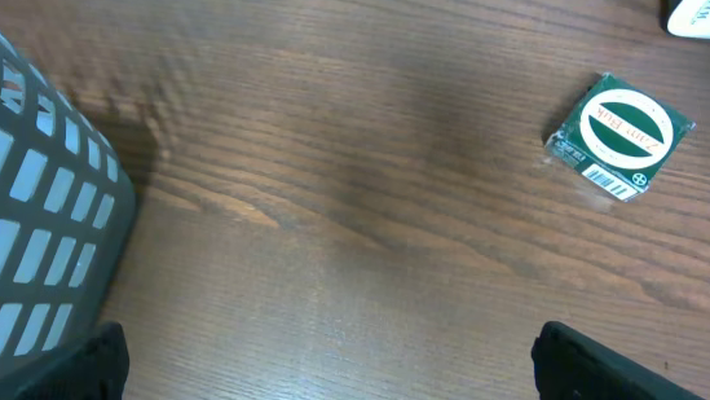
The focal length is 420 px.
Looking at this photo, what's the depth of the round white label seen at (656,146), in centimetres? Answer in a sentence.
The z-distance from the camera to the round white label seen at (656,146) is 26.8 cm.

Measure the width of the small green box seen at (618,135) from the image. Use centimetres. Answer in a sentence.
The small green box seen at (618,135) measures 6.3 cm across.

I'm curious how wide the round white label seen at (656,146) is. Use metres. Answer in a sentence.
Measured across, the round white label seen at (656,146) comes to 0.058 m.

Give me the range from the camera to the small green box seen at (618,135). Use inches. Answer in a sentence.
Along the camera's viewing axis, the small green box seen at (618,135) is 10.8 in out.

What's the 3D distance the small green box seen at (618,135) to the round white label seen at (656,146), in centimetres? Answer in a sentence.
Taking depth into account, the small green box seen at (618,135) and the round white label seen at (656,146) are 2.3 cm apart.

